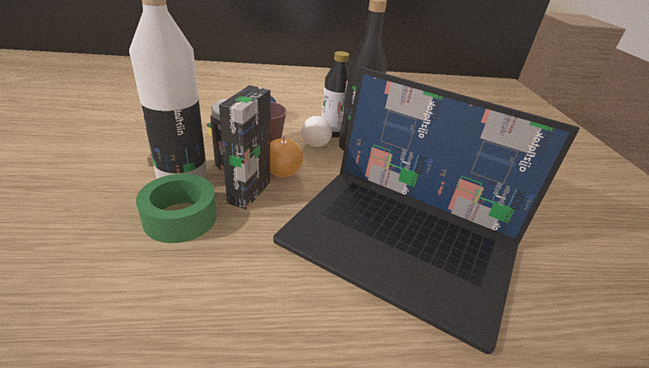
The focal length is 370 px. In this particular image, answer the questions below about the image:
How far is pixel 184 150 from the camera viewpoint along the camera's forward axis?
0.61 metres

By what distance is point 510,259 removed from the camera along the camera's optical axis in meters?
0.57

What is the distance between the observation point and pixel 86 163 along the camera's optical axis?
69.5 cm

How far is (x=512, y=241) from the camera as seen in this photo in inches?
23.85

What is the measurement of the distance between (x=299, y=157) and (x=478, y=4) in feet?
2.93

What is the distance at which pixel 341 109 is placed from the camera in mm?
824

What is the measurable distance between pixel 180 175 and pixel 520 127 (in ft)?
1.75

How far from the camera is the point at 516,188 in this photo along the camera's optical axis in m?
0.57

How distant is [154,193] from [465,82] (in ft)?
3.52

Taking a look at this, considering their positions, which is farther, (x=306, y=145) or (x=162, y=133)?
(x=306, y=145)

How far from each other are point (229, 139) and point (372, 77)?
25.7cm

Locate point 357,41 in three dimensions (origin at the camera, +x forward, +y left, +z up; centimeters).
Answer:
(120.9, -10.9, 46.6)

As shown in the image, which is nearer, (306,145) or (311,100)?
(306,145)

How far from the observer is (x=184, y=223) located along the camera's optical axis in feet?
1.77

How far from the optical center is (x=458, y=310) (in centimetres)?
48.8

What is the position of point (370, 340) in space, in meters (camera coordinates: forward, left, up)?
(0.455, -0.056, -0.191)

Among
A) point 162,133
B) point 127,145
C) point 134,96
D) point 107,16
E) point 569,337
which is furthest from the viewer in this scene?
point 107,16

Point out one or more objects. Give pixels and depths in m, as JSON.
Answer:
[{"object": "bottle", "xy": [167, 93], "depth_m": 0.548}, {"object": "laptop", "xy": [432, 202], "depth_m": 0.651}]
